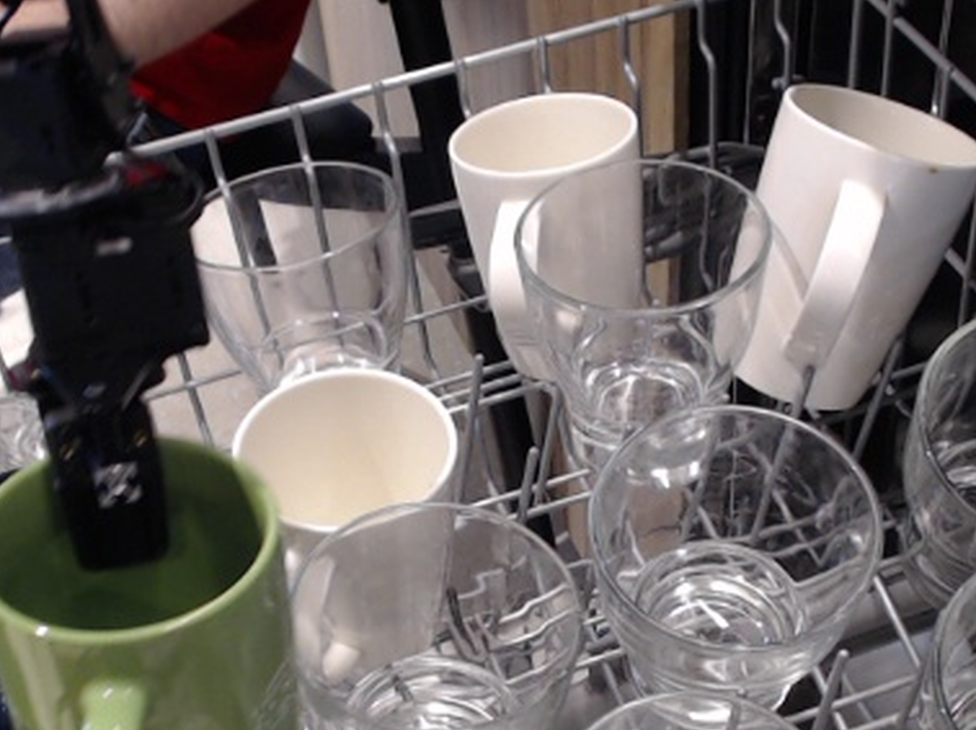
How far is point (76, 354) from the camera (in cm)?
43.0
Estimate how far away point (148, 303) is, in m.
0.43
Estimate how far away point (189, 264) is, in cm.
42.9
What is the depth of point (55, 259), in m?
0.42
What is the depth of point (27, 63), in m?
0.40
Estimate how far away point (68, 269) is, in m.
0.42
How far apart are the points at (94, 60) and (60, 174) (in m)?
0.03
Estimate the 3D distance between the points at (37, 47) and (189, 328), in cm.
8.2
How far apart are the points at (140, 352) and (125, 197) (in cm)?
4.3
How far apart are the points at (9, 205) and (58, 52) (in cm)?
4.1
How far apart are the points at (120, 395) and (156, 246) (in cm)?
4.5
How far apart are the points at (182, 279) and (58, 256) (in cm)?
3.3
